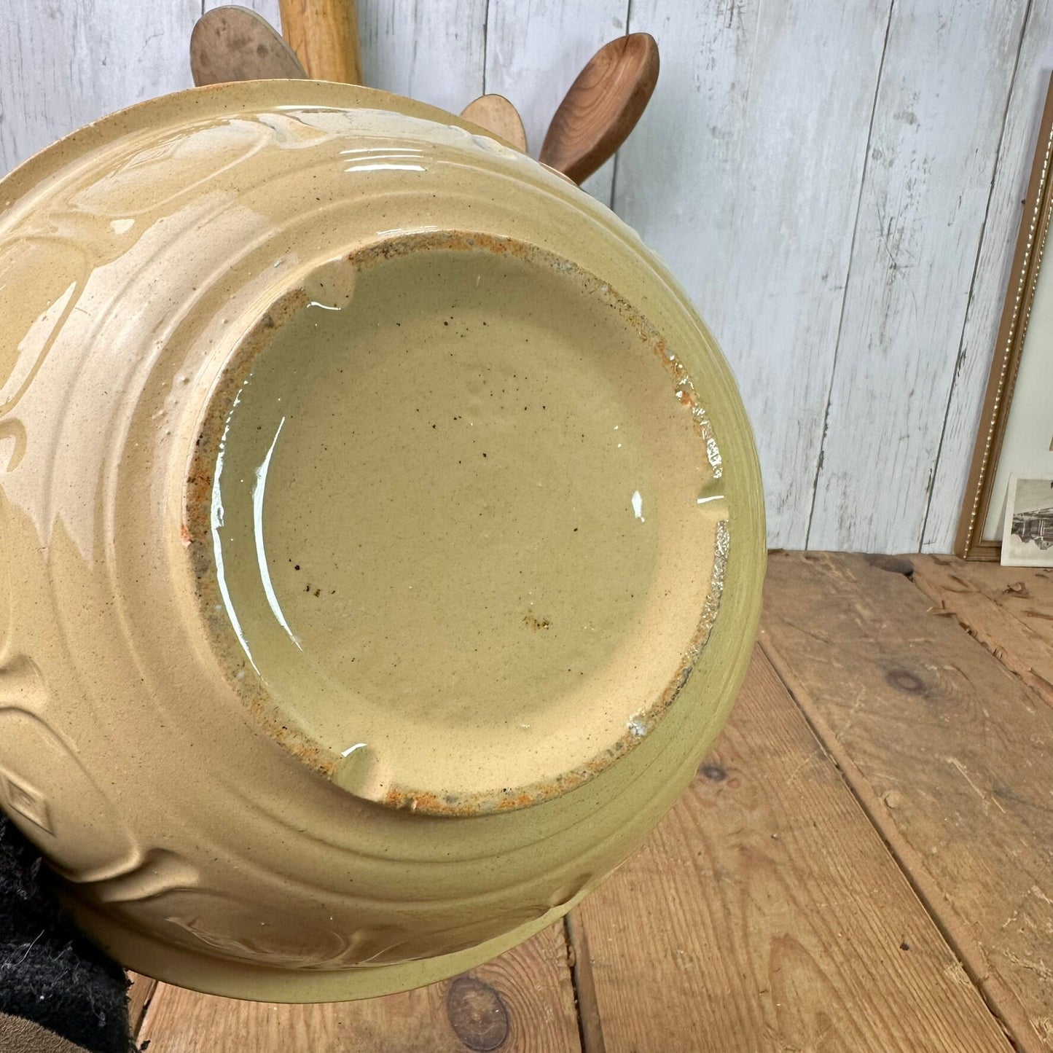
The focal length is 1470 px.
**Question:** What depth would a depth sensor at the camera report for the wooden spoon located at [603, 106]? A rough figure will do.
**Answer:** ~30 inches

